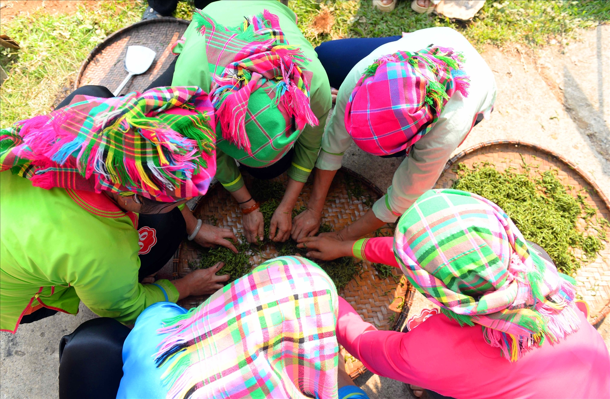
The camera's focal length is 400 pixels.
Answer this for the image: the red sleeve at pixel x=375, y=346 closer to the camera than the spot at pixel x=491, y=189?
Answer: yes
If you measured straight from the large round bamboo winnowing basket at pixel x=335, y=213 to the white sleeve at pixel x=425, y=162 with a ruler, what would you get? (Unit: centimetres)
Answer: about 43.1 cm
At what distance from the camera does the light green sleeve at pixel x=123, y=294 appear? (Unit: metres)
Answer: about 0.947 m
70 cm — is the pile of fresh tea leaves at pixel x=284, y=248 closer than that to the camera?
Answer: no
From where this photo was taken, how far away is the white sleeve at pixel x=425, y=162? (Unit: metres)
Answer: about 1.038 m
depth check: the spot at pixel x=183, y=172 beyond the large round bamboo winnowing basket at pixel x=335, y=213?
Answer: no
